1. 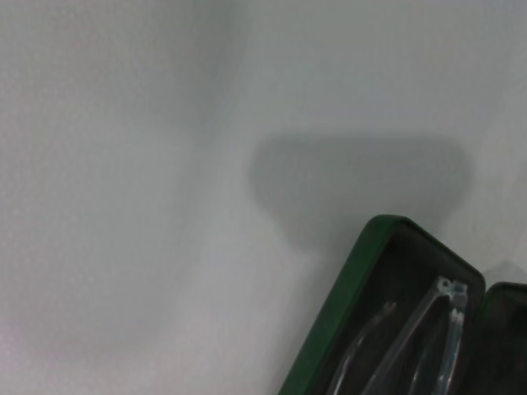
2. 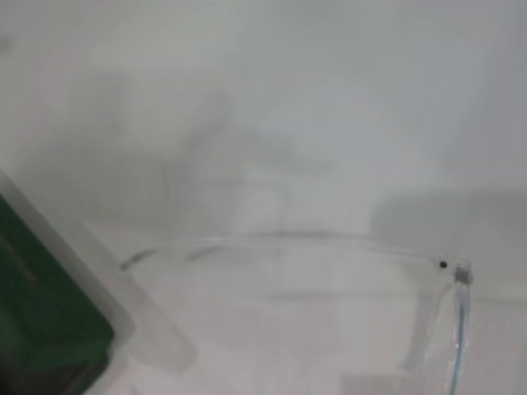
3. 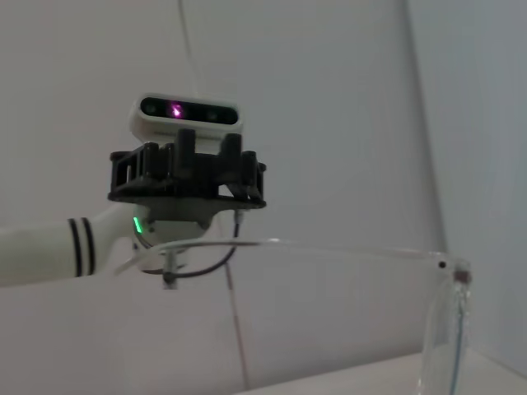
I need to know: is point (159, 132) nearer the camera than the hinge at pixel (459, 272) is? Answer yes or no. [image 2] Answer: No
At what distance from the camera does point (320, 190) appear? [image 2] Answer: The depth is 31.9 cm.
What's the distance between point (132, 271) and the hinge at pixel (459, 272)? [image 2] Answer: Around 19.6 cm, point to point.
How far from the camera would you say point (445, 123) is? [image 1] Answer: Looks like 24.0 cm.
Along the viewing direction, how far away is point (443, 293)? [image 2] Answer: Its depth is about 28.2 cm.
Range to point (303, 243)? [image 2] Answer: The depth is 30.7 cm.
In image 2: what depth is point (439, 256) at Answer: 29.0 cm, roughly.
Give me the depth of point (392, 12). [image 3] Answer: It's 81.8 cm away.
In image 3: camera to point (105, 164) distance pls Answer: Maybe 74.5 cm.
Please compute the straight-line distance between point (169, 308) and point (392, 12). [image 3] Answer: Estimated: 59.2 cm.
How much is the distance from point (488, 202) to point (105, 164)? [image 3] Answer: Estimated: 55.0 cm.
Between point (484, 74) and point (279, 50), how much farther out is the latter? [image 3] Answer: Just about 12.4 cm.
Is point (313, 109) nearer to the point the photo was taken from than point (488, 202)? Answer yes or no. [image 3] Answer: No
